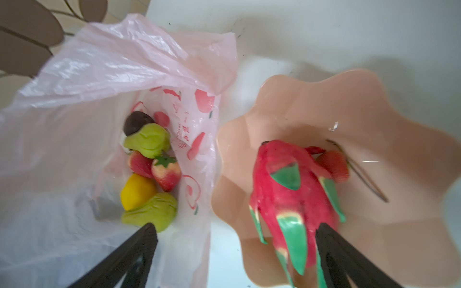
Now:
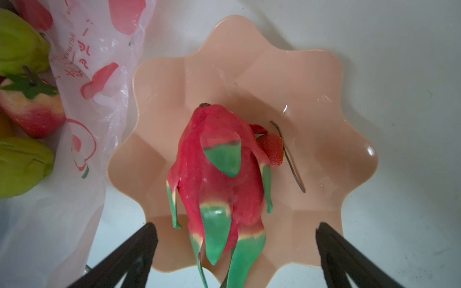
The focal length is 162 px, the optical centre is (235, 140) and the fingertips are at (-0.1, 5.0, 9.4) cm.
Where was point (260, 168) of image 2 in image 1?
[320, 181]
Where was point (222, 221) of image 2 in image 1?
[297, 229]
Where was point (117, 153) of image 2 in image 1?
[214, 191]
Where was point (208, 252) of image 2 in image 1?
[293, 261]
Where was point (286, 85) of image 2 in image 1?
[330, 106]
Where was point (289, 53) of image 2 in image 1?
[323, 82]
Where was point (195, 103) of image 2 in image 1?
[258, 143]
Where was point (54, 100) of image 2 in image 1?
[175, 165]
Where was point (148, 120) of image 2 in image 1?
[229, 164]
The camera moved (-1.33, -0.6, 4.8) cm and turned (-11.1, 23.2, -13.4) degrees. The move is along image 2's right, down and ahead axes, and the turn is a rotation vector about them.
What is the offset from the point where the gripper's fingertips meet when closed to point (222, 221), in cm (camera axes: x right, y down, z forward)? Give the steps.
Same point in image 1: (297, 229)
Lens distortion: small
With the camera's turn undone = (297, 229) rotated by (11.1, -23.2, 13.4) degrees = (211, 192)
Disparity in y = 192 - 221 = -29 px
Pixels from centre = 192 - 140 = 52 px
Depth = (focal length * move down - pixels from centre * move ahead) / disparity = (162 * (-0.6) - 52 * 4.8) / (-29) = (-97.2 - 249.6) / (-29) = -346.8 / (-29) = 12.0 cm
Right of the camera ≈ -1.0 cm
Down from the camera ≈ 5.7 cm
From the fingertips = (right, down, depth) - fingertips = (-1.0, 5.7, 12.0) - (-0.1, 5.0, 9.4) = (-0.9, 0.7, 2.6) cm
Between the fingers? no
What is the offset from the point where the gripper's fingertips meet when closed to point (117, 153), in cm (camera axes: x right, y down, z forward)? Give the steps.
Same point in image 1: (214, 191)
Lens distortion: small, but non-square pixels can throw off triangulation
Estimated depth ≈ 15.9 cm
Right of the camera = (x - centre x) * depth / focal length = (117 - 235) * 15.9 / 162 = -11.6 cm
Down from the camera = (y - centre y) * depth / focal length = (153 - 140) * 15.9 / 162 = 1.3 cm
From the fingertips = (right, down, depth) - fingertips = (-11.6, 1.3, 15.9) - (-0.1, 5.0, 9.4) = (-11.5, -3.7, 6.5) cm
Between the fingers? no
